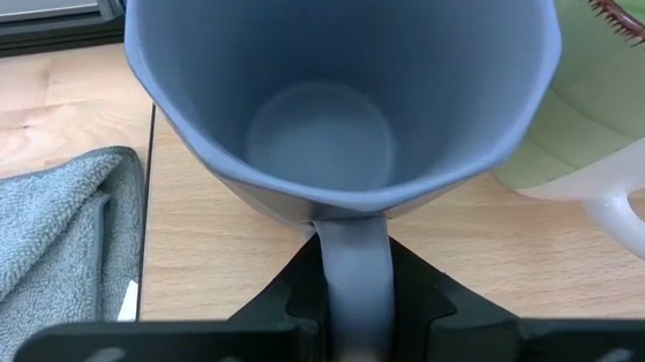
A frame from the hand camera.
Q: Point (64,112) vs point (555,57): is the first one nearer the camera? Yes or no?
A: no
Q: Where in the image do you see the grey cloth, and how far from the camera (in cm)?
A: (34,247), 18.7 cm
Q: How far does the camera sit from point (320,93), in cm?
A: 15.0 cm
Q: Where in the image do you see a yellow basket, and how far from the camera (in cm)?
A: not found
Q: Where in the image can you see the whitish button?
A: whitish button not found
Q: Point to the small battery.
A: no small battery visible
